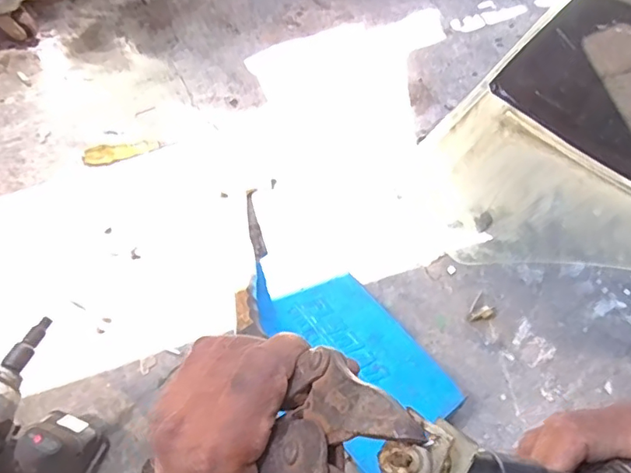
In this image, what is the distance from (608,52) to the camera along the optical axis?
985mm

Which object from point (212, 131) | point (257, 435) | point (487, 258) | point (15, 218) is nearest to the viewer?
point (257, 435)

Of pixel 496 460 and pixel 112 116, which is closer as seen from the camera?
pixel 496 460

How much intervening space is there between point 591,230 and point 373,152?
438mm

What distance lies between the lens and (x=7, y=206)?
2.629 feet

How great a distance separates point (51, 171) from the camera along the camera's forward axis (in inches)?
33.10

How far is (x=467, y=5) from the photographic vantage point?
1.075 metres

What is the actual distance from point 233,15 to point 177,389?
946 mm

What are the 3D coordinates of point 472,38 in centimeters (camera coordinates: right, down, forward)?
(30.3, -38.1, 101.9)

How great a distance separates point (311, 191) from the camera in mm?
834

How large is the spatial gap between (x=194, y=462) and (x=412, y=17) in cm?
101.2

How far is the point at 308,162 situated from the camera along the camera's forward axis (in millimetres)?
844

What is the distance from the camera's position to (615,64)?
983 mm

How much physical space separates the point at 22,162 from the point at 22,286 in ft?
0.774

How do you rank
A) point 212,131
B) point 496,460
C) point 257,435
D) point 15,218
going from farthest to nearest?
point 212,131, point 15,218, point 257,435, point 496,460

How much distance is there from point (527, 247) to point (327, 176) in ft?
1.282

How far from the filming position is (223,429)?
0.707 ft

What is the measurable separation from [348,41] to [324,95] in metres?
0.146

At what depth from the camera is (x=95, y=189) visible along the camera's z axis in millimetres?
811

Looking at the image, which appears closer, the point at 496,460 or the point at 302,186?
the point at 496,460

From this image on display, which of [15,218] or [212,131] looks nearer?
[15,218]

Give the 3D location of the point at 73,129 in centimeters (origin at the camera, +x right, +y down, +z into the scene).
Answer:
(-40.7, -18.0, 88.9)

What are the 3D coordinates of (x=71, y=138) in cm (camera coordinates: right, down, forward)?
(-40.5, -16.3, 88.0)
